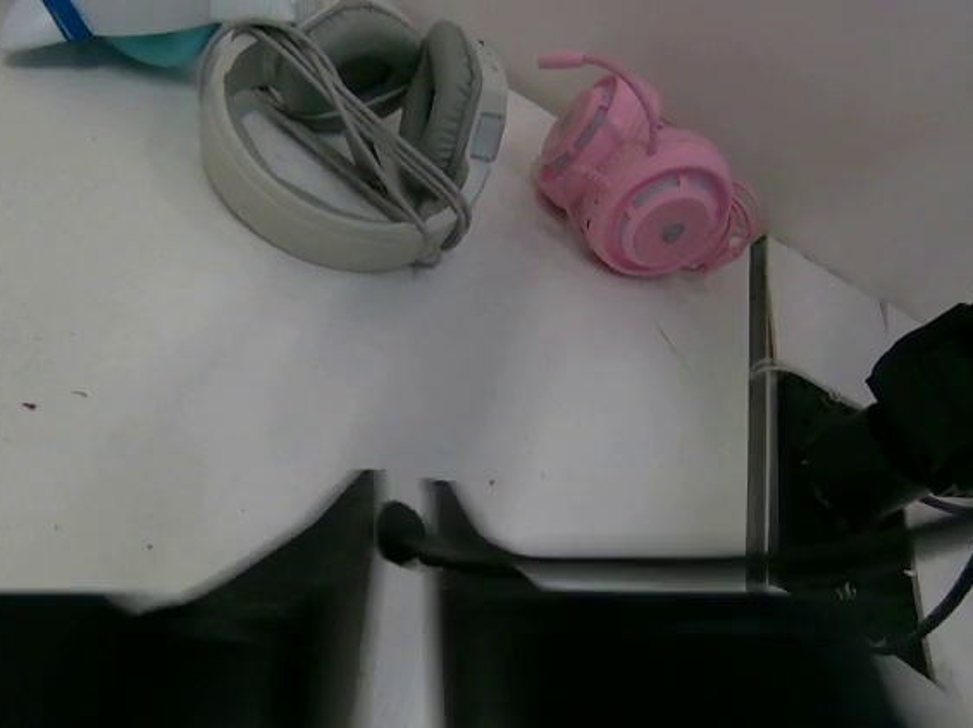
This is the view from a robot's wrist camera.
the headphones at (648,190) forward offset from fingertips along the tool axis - 320 millimeters
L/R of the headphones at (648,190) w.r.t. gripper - right
